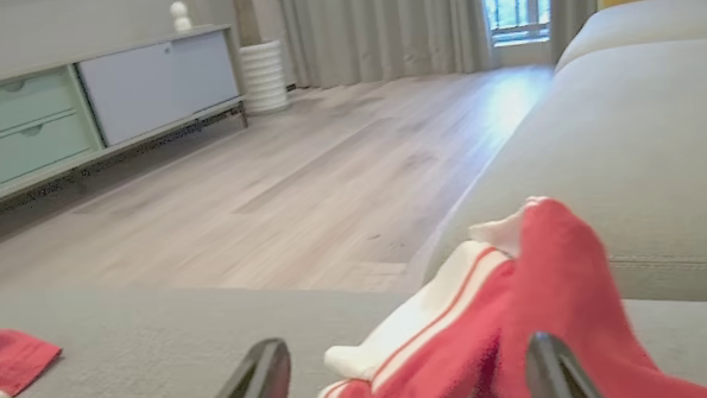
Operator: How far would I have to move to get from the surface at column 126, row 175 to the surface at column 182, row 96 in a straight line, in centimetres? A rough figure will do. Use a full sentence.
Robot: Measured in 3D, the distance from the surface at column 126, row 175 to the surface at column 182, row 96 is 43 centimetres.
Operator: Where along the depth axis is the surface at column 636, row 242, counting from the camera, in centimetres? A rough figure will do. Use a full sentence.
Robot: Measured from the camera, the surface at column 636, row 242 is 50 centimetres away.
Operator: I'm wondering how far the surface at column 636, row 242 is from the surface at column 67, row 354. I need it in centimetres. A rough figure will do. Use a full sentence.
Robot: From the surface at column 67, row 354 to the surface at column 636, row 242 it is 46 centimetres.
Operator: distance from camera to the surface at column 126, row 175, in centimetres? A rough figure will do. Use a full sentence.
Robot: From the look of it, the surface at column 126, row 175 is 266 centimetres from the camera.
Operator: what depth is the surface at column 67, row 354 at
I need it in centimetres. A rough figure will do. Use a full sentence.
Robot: The camera is separated from the surface at column 67, row 354 by 41 centimetres.
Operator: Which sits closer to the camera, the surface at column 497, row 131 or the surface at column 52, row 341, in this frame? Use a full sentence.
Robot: Checking the surface at column 497, row 131 against the surface at column 52, row 341, the one with less depth is the surface at column 52, row 341.
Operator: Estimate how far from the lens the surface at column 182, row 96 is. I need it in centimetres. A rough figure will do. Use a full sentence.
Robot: The depth of the surface at column 182, row 96 is 279 centimetres.
